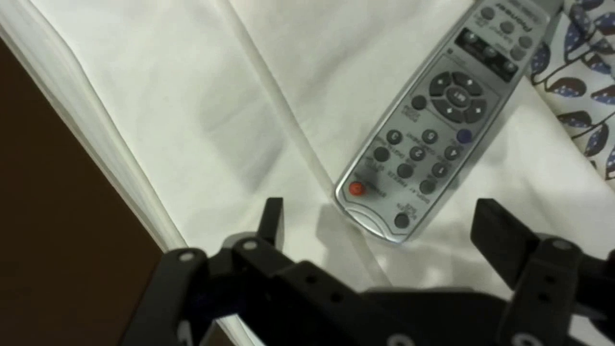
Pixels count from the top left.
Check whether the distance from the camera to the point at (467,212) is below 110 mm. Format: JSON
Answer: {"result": false}
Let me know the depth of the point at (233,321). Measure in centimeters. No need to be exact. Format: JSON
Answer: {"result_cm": 23}
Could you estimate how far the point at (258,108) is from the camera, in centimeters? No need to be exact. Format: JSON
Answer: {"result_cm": 20}
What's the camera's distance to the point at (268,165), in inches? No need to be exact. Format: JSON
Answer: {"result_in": 8}
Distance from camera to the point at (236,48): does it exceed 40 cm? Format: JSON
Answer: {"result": false}
